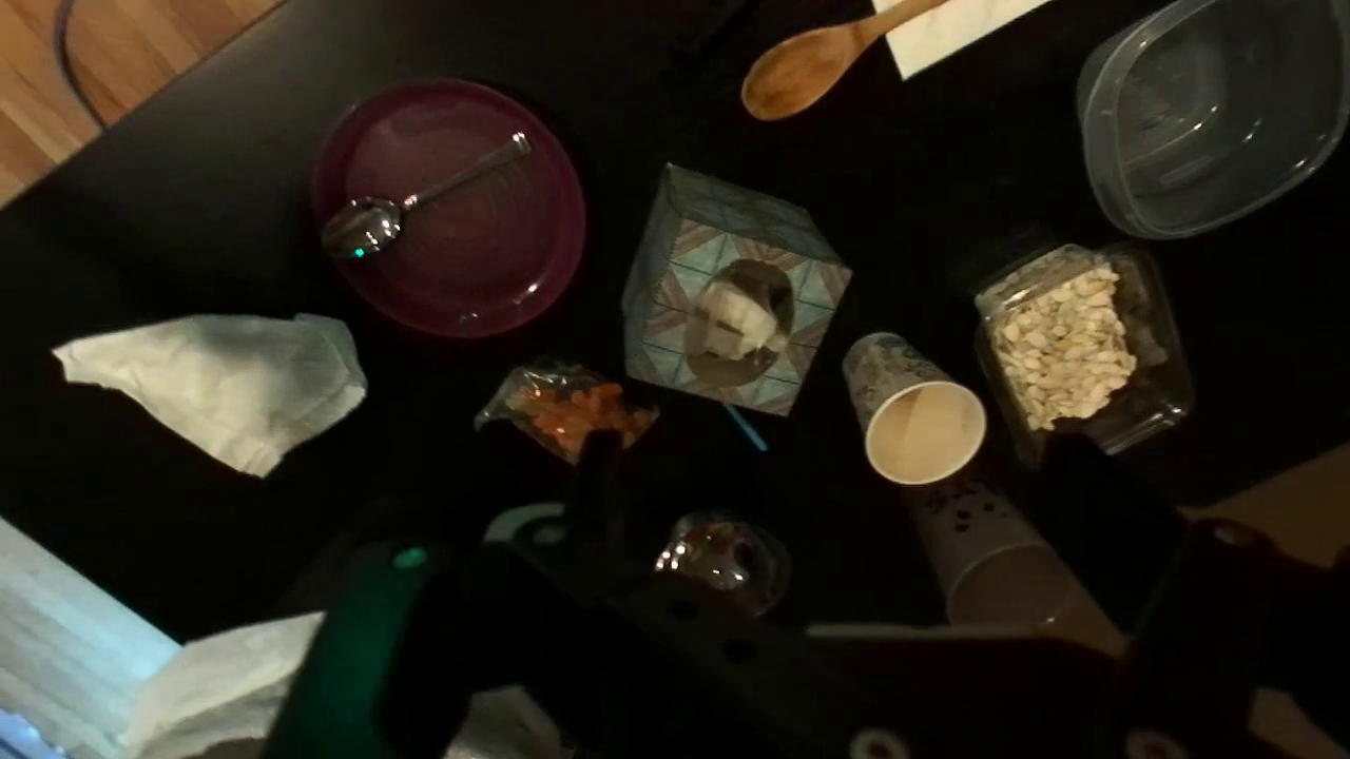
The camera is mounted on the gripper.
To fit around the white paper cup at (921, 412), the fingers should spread 0.08 m.
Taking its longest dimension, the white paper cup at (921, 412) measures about 0.12 m.
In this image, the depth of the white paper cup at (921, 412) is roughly 0.58 m.
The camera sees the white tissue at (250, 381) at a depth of 0.60 m.
